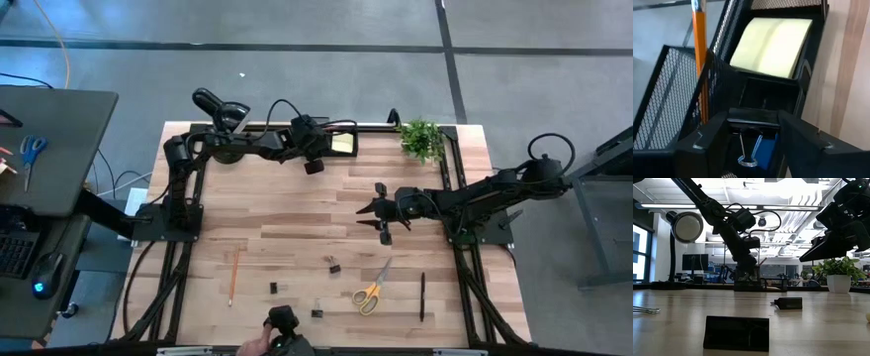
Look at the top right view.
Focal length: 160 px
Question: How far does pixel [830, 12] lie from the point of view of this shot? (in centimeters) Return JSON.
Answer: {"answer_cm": 18.9}

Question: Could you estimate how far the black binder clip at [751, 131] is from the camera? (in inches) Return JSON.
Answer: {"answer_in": 3.9}

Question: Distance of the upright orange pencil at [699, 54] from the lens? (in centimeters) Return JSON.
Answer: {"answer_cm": 10.4}

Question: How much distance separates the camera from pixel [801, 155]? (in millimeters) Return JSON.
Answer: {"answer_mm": 75}

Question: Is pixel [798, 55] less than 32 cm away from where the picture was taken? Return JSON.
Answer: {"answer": true}

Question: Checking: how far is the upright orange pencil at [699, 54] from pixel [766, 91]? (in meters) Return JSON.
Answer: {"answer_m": 0.093}

